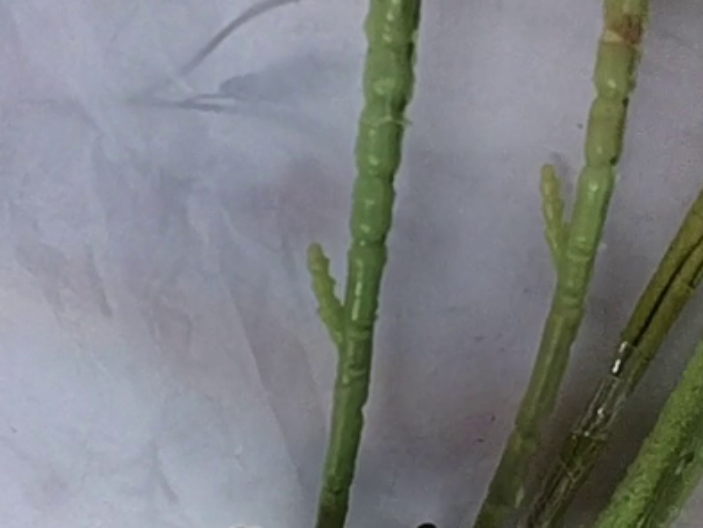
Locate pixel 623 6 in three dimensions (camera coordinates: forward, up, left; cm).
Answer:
(8.0, 3.8, -4.1)

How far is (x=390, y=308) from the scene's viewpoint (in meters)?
0.100

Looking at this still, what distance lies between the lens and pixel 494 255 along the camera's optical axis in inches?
3.72

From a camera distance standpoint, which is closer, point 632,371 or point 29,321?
point 632,371

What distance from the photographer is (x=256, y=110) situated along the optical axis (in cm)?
10.2

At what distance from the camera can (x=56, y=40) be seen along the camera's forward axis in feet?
0.363

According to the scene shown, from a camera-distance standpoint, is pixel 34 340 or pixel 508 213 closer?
pixel 508 213

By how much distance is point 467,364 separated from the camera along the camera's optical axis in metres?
0.098

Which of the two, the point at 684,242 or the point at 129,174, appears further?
the point at 129,174

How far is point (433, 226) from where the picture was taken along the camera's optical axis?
97 millimetres

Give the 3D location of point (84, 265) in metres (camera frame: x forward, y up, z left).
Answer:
(0.114, -0.001, 0.053)

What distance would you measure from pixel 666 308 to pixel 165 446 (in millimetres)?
94

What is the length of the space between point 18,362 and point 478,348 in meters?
0.099

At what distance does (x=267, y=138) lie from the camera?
0.335ft

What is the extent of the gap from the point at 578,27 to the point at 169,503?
0.118 metres

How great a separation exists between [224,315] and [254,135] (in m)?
0.033

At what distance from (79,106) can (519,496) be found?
109mm

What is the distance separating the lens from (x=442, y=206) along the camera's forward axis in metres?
0.096

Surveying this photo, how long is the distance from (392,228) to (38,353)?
0.082 meters

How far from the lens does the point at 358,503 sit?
10.5 cm

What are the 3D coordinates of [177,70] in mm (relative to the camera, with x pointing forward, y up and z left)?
(105, 35, 32)
